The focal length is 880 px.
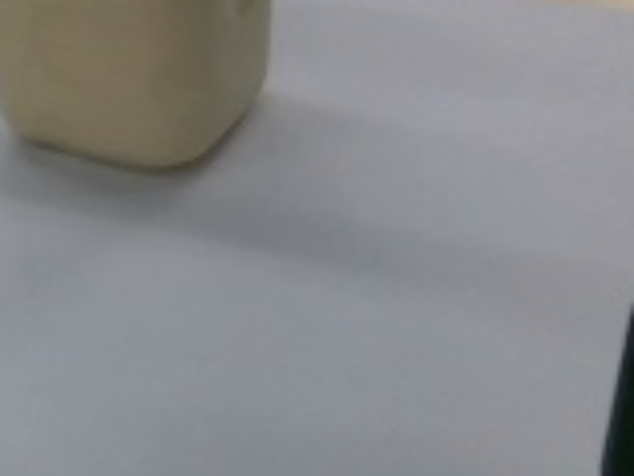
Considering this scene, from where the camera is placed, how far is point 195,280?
247 millimetres

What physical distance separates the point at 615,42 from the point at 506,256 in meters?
0.160

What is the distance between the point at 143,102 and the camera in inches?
10.48

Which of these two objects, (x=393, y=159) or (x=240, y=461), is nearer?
(x=240, y=461)

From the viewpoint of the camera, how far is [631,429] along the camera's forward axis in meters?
0.095

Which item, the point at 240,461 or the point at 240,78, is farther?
the point at 240,78

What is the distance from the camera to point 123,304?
23.6cm

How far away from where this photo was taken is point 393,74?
355 millimetres

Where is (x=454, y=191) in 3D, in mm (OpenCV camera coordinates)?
(40, -14, 292)

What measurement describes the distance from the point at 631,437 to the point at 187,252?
17.6 cm

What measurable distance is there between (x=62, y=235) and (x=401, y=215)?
0.103 metres

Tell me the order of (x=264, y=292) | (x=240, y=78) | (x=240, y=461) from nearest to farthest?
1. (x=240, y=461)
2. (x=264, y=292)
3. (x=240, y=78)

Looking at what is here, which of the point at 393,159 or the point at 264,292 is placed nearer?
the point at 264,292

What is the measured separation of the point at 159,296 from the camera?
24.1cm

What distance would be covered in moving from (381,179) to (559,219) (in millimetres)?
53

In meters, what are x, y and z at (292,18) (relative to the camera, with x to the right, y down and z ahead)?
(-0.012, -0.096, 0.395)

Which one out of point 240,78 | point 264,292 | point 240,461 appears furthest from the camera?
point 240,78

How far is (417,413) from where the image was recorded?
21.6 cm

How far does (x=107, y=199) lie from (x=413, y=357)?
110 mm

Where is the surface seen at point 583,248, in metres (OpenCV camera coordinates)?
(0.073, 0.003, 0.273)

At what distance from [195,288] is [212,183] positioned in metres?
0.053

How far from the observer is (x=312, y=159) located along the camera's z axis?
0.995ft

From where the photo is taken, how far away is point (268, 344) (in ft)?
0.751
